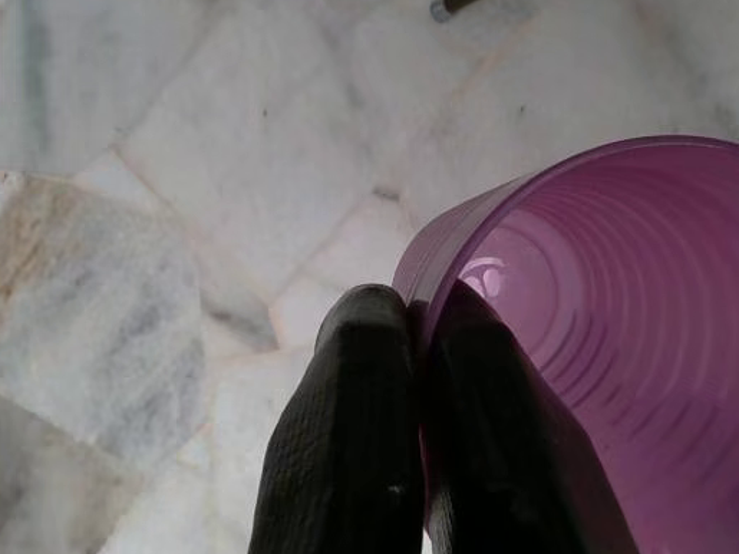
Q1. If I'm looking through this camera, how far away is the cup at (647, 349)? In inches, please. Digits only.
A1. 5.5

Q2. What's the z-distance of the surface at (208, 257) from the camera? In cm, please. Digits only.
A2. 78.1

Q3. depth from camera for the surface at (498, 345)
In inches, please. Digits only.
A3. 2.6

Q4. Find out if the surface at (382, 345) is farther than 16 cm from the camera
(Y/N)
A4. N

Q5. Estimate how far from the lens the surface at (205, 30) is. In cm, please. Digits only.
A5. 80.2

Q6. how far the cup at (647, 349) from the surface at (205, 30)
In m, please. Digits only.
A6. 0.809

